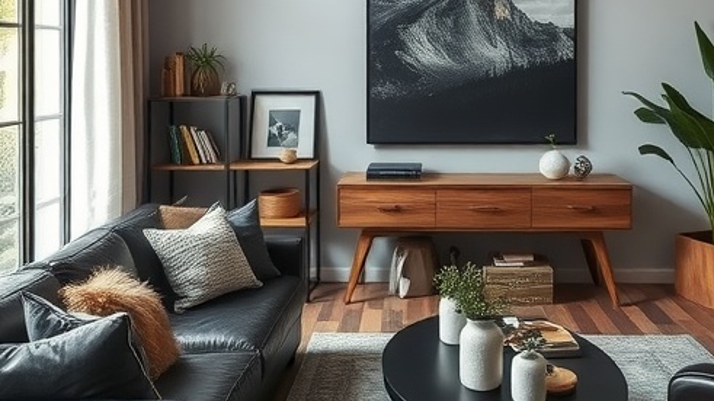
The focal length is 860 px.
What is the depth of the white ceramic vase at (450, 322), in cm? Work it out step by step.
Edges: (451, 299), (451, 346)
Real span ≈ 16.2 cm
Span in the image = 346 − 299 = 47 px
Depth = focal length × real span ÷ span in the image = 860 × 16.2 ÷ 47 = 296.4 cm
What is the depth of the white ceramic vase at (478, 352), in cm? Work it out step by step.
Edges: (481, 321), (481, 392)
Real span ≈ 21.5 cm
Span in the image = 392 − 321 = 71 px
Depth = focal length × real span ÷ span in the image = 860 × 21.5 ÷ 71 = 260.4 cm
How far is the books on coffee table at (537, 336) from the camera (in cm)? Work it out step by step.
Edges: (504, 331), (580, 346)
Real span ≈ 26.4 cm
Span in the image = √((580 − 504)² + (346 − 331)²) = 77 px
Depth = focal length × real span ÷ span in the image = 860 × 26.4 ÷ 77 = 294.9 cm
